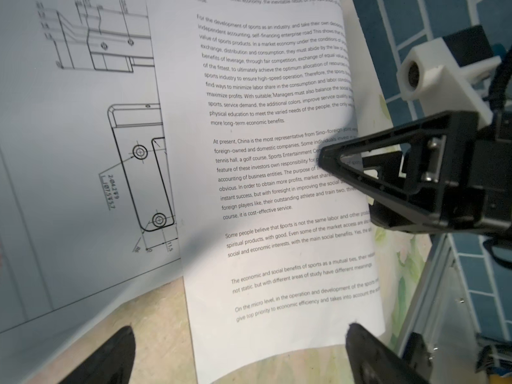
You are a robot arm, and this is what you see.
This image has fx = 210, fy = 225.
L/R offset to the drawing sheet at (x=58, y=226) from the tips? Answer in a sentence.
To be in line with the drawing sheet at (x=58, y=226), the fingertips should slide 3.5 inches to the left.
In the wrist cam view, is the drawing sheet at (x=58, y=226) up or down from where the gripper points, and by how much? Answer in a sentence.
The up/down move of the end effector in its own frame that lines it up with the drawing sheet at (x=58, y=226) is 1.3 inches up.
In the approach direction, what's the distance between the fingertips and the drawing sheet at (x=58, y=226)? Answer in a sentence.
Depth-wise, along the approach, the drawing sheet at (x=58, y=226) lies in front of the fingers by 1.2 inches.
